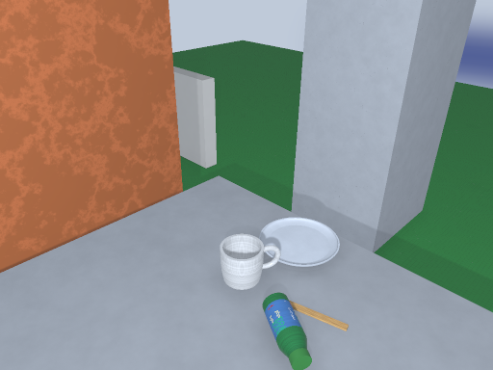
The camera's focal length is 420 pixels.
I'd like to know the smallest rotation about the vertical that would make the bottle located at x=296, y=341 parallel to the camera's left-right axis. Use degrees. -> 75
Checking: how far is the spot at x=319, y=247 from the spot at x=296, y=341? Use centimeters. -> 27.5
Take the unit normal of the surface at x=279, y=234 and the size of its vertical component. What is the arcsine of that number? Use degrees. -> 90
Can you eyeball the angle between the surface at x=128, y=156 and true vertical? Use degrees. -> 0
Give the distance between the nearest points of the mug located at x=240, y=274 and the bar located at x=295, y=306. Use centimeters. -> 3.8
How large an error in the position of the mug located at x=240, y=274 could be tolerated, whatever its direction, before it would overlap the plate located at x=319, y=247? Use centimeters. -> 1.8
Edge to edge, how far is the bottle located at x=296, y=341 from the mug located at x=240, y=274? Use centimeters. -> 6.0
